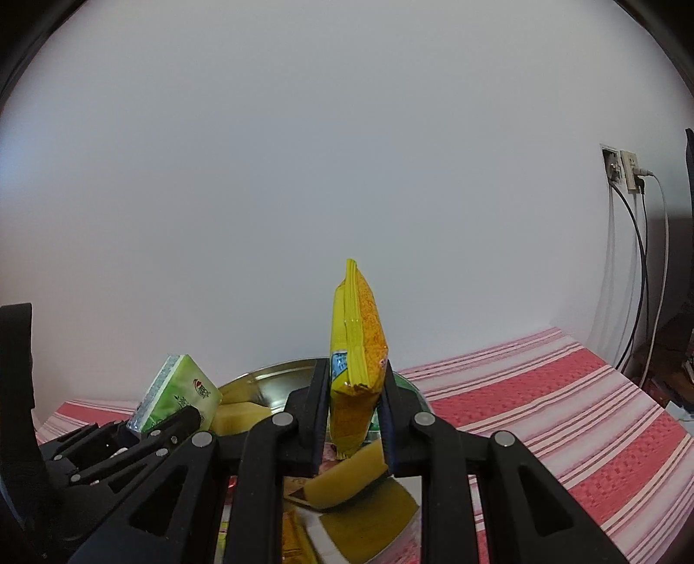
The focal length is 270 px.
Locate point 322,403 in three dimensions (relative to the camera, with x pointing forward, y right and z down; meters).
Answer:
(0.089, -0.009, 0.035)

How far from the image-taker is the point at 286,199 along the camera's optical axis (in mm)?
334

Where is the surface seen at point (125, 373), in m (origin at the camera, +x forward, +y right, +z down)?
(0.466, -0.550, 0.168)

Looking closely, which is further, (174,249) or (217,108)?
(174,249)

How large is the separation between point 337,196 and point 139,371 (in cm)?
57.1

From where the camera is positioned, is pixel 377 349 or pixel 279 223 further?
pixel 279 223

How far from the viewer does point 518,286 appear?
14.45 inches

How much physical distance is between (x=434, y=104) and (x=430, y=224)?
0.568 feet

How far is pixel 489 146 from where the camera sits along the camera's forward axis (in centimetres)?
28.9

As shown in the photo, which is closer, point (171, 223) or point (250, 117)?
point (250, 117)

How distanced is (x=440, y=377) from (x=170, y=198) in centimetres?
51.2

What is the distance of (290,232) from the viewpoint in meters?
0.353

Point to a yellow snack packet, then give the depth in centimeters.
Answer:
(357, 343), 9.8 centimeters

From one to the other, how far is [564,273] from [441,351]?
0.876ft

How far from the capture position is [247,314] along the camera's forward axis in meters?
0.401

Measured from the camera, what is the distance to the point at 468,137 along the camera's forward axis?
0.940 feet

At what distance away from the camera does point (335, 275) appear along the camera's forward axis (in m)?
0.373

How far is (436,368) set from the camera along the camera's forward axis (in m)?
0.414
